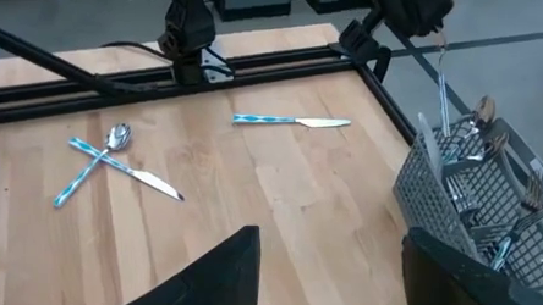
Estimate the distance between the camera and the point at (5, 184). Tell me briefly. Approximately 0.639 meters.
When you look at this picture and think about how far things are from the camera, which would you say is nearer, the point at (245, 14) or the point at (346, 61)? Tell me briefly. Going with the point at (346, 61).
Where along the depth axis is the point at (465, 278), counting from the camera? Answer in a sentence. The camera is 0.072 meters from the point at (465, 278).
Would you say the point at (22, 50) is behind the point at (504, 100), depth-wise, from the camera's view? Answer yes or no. no
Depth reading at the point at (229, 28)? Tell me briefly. Roughly 2.504 meters from the viewpoint.
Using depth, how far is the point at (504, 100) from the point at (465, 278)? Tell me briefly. 2.535 meters
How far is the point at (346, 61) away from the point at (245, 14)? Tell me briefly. approx 1.849 meters
